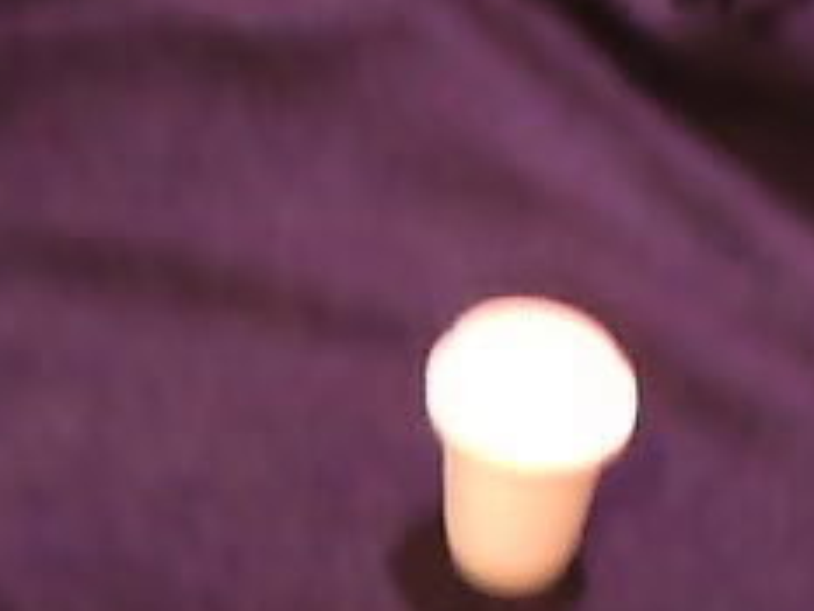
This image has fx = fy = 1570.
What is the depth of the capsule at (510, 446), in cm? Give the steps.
Actual span: about 3.1 cm
Opposite edges: (441, 446), (623, 446)
Apparent span = 623 - 441 = 182 px
Depth = focal length * actual span / apparent span = 1570 * 3.1 / 182 = 26.7 cm
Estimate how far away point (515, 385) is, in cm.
27.3
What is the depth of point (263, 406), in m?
0.325
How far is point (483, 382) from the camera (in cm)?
27.3
